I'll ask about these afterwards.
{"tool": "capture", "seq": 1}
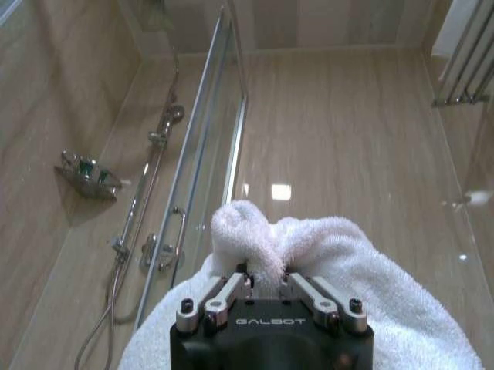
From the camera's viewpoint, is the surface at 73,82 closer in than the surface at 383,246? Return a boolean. False
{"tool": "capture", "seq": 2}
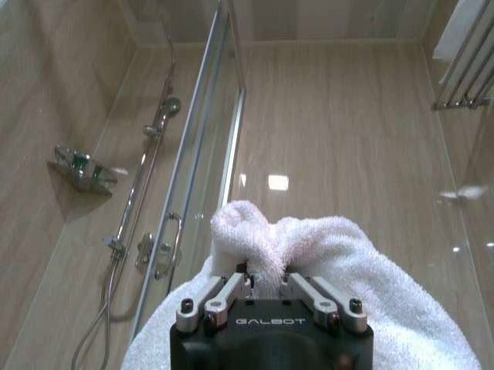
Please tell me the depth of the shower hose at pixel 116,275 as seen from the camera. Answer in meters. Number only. 1.19
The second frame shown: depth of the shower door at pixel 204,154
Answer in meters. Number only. 1.05
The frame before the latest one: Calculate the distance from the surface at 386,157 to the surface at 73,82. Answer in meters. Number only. 1.70
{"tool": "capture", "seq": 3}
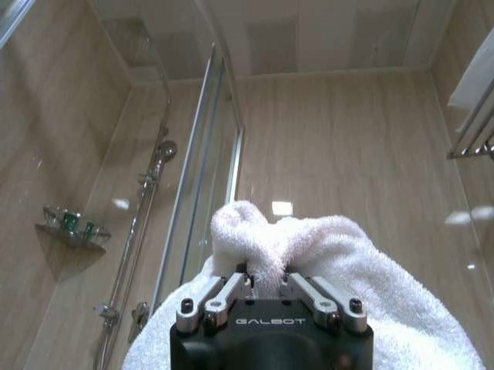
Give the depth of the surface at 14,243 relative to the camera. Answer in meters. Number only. 1.08
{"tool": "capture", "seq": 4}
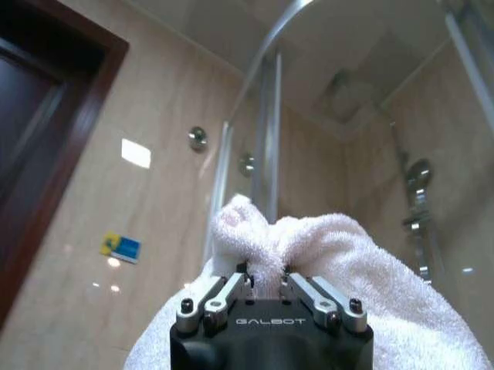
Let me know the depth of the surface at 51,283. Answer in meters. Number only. 0.84
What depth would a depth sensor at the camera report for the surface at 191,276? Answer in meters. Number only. 1.05
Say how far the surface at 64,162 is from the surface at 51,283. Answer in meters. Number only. 0.35
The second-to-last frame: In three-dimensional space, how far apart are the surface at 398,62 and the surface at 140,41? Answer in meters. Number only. 1.47
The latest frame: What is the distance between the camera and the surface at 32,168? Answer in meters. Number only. 1.00
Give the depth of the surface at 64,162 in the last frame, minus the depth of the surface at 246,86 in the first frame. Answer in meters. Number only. -0.57
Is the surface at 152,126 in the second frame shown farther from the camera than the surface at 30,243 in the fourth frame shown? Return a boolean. True
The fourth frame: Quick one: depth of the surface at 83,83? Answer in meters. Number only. 1.21
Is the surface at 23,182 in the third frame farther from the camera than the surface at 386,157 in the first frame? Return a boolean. False
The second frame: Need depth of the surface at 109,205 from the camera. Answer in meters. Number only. 1.35
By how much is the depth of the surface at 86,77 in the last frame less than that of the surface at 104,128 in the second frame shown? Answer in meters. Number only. 0.34
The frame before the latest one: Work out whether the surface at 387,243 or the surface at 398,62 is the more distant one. surface at 398,62
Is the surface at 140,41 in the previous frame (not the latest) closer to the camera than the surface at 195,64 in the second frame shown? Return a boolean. True
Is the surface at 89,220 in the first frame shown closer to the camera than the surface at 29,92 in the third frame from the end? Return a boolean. False
